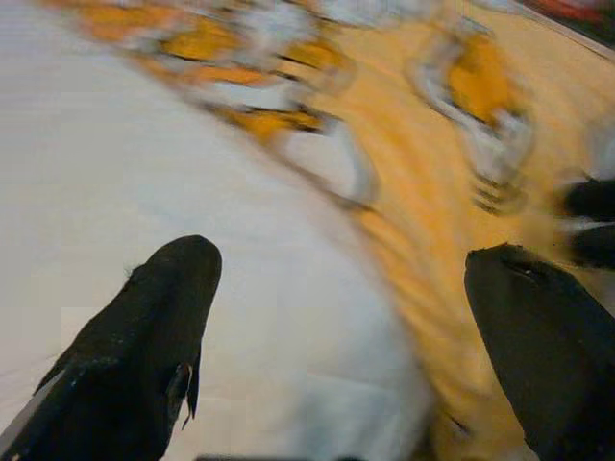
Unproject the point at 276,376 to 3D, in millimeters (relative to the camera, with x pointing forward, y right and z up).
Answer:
(270, -24, -98)

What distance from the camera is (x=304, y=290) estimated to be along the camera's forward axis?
30.3 cm

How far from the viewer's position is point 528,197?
0.349m

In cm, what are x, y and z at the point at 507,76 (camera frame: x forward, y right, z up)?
(43.5, 22.0, 17.7)

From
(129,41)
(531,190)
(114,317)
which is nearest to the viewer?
(114,317)

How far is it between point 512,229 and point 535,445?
11.58 inches

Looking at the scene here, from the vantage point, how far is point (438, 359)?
29.1 cm

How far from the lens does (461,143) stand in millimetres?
374

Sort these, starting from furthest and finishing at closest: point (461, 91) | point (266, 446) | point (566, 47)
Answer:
point (566, 47)
point (461, 91)
point (266, 446)

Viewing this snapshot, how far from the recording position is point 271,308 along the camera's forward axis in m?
0.293

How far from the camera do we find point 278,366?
274mm

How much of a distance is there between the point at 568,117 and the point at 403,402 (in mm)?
340

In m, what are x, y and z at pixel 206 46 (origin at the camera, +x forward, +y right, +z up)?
(0.523, -0.141, 0.253)

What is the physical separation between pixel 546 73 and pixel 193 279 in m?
0.510

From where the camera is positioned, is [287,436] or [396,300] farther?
[396,300]

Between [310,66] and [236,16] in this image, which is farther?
[236,16]

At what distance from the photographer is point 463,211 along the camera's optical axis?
1.096 ft

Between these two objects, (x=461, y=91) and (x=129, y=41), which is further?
(x=129, y=41)

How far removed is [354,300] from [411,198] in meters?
0.100

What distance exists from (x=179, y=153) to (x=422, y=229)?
0.258m

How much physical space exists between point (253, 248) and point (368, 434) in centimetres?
16.6

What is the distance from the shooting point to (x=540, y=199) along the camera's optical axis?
35.4 centimetres

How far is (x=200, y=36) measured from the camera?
0.547 metres
